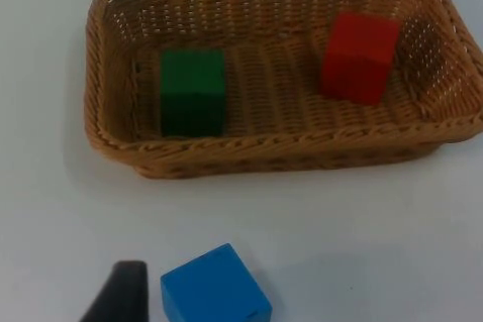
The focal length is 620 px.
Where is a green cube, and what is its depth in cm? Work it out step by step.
Location: (192, 91)
Edge pixels: (161, 93), (224, 93)
Apparent span = 224 - 161 = 63 px
Real span ≈ 4.7 cm
Depth = focal length · real span / apparent span = 620 · 4.7 / 63 = 46.3 cm
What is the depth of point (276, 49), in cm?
55.5
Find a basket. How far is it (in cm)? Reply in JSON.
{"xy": [268, 17], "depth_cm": 55.3}
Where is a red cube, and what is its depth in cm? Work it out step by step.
Location: (360, 50)
Edge pixels: (349, 99), (369, 15)
Apparent span = √((369 - 349)² + (99 - 15)²) = 86 px
Real span ≈ 6.8 cm
Depth = focal length · real span / apparent span = 620 · 6.8 / 86 = 49.0 cm
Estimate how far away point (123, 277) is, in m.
0.107
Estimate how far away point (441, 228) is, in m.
0.446
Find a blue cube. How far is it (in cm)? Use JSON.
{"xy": [216, 308], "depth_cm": 36.3}
